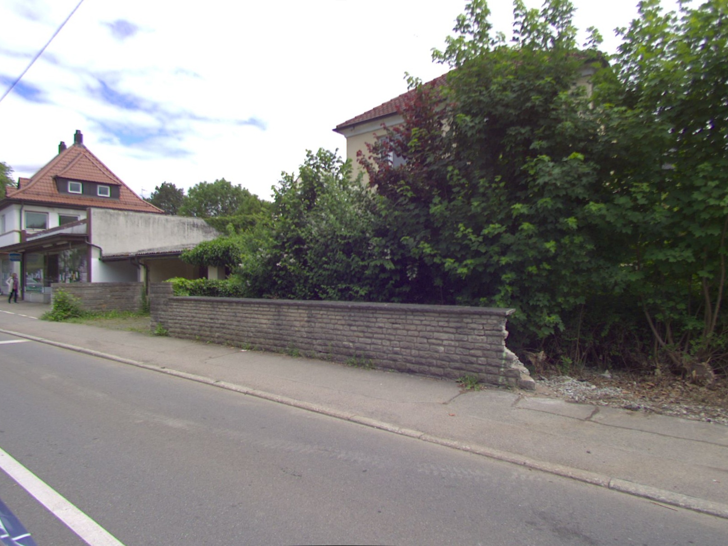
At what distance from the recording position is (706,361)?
244 inches

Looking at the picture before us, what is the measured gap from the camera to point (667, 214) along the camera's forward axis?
613cm

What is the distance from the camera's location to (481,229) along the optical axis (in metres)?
7.17

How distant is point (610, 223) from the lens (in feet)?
21.3

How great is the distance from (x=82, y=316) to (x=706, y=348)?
1784 centimetres

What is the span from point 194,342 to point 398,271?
493cm

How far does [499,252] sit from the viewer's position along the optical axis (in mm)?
6843

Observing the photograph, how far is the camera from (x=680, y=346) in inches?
266

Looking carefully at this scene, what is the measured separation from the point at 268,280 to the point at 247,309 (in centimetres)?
171

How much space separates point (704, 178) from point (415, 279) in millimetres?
4340

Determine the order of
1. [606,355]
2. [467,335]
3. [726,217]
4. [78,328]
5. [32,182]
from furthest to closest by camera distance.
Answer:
[32,182]
[78,328]
[606,355]
[726,217]
[467,335]

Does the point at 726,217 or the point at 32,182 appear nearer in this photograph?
the point at 726,217

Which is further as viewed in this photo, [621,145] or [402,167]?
[402,167]

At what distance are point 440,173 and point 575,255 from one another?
7.88 feet

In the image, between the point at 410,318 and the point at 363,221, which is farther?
the point at 363,221

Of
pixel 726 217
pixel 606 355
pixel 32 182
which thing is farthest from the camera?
pixel 32 182

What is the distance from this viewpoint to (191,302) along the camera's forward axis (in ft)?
33.1

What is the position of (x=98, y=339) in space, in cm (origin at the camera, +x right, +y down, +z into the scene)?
(-647, 157, 1076)

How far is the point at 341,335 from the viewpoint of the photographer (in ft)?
24.4

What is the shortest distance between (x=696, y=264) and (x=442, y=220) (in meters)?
3.60

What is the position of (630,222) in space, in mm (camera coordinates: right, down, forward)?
(3669, -677, 6425)

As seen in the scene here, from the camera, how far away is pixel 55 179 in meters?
32.6

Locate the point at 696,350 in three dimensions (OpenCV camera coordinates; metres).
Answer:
(4.79, 1.08, 6.78)
